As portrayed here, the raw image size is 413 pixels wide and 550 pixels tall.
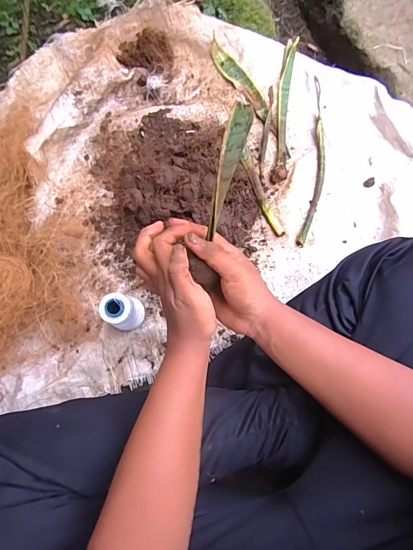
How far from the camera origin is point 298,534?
1.204 ft

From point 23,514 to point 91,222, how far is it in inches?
17.49

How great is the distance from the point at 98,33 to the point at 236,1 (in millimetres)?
300

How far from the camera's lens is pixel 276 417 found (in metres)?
0.443

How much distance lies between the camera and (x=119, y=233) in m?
0.623

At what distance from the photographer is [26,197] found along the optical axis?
577 mm

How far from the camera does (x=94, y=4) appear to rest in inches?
28.91

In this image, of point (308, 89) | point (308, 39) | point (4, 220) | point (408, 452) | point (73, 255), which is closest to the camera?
point (408, 452)

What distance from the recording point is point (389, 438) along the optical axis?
1.103ft

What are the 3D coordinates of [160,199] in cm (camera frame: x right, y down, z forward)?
(-7.6, -12.5, 57.2)

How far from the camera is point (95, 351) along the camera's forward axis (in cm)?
56.1

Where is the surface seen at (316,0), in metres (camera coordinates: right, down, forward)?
(0.259, -0.641, 0.807)

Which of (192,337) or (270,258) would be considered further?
(270,258)

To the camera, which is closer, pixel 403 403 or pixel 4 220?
pixel 403 403

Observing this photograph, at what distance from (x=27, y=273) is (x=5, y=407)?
229 mm

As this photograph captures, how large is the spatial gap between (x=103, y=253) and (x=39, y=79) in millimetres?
372

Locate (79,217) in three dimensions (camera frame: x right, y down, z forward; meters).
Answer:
(-0.229, -0.102, 0.625)

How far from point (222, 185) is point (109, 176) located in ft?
1.200

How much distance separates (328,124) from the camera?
68.7 centimetres

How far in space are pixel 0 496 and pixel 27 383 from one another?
241 mm

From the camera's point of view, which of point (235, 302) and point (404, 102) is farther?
point (404, 102)

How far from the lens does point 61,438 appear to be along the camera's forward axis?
1.230 feet

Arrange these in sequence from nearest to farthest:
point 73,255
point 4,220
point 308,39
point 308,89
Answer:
point 4,220, point 73,255, point 308,89, point 308,39
